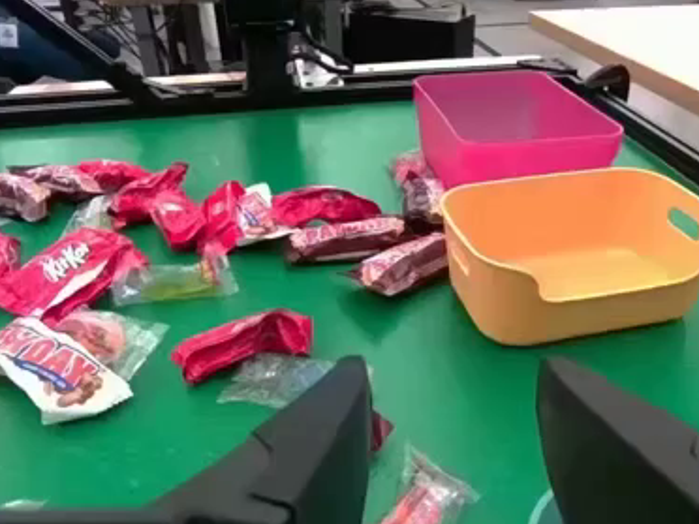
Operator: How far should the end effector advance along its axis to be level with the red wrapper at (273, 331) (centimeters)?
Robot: 20.8 centimeters
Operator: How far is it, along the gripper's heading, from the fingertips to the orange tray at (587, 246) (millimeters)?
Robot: 308 millimeters
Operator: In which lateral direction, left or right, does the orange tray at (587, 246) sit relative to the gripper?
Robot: right
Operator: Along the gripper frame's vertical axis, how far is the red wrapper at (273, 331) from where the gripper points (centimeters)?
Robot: down: 8.2 centimeters
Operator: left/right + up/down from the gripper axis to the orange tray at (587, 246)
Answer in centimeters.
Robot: right: 12.3 centimeters / down: 6.3 centimeters
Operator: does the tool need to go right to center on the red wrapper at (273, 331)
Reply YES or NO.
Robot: NO
